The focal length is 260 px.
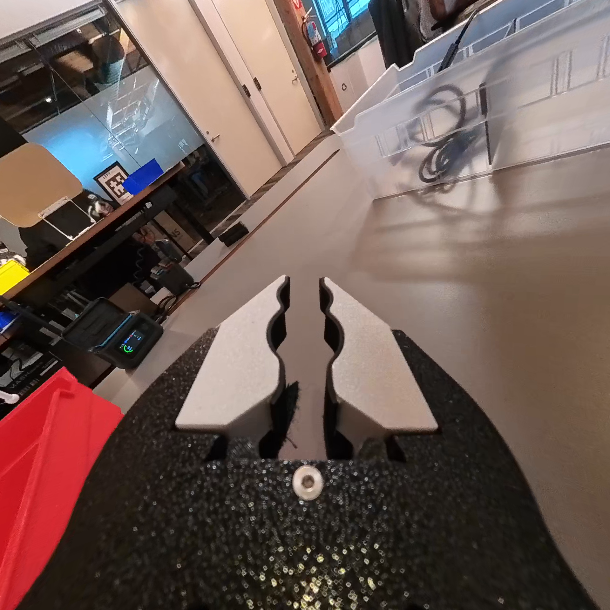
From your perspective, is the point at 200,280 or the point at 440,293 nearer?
the point at 440,293

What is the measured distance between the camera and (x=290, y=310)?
0.273 m

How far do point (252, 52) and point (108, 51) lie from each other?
1.876 m

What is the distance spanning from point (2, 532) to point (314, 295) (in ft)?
0.975

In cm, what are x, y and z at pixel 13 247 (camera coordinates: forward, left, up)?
(255.9, 291.8, 57.7)

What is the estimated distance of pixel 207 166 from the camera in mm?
3691

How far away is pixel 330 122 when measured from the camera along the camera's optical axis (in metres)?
3.289

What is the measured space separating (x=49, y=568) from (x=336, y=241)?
1.043ft

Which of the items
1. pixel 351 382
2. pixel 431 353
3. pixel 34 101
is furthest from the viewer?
pixel 34 101

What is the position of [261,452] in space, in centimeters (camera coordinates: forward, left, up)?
(17.4, 2.9, -10.0)

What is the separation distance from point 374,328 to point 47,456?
16.0cm

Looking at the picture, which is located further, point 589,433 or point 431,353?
point 431,353

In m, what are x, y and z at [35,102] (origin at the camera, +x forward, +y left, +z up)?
(2.570, 2.704, 2.037)

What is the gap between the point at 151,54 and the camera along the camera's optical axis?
303.3 cm

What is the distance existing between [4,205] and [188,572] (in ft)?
5.744

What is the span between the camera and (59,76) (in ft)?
8.662

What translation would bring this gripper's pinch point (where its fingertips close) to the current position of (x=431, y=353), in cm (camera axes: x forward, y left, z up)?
(1.2, -8.1, -4.6)

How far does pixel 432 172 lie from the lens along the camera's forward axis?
0.288 meters

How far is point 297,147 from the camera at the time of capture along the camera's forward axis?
4.476 meters

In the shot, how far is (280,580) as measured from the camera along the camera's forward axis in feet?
0.127

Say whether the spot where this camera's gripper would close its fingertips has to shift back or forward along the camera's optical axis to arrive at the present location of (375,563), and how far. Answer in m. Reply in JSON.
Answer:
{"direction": "back", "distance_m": 0.112}

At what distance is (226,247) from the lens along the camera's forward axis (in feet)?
1.787

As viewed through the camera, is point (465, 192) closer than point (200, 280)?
Yes

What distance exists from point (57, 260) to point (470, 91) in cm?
165.3

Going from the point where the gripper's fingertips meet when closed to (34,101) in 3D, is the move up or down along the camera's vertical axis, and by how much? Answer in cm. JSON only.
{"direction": "up", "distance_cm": 202.7}

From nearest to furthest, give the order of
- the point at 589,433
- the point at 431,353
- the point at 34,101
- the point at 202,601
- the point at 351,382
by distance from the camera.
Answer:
the point at 202,601 → the point at 351,382 → the point at 589,433 → the point at 431,353 → the point at 34,101

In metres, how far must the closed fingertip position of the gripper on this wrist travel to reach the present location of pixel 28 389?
0.574
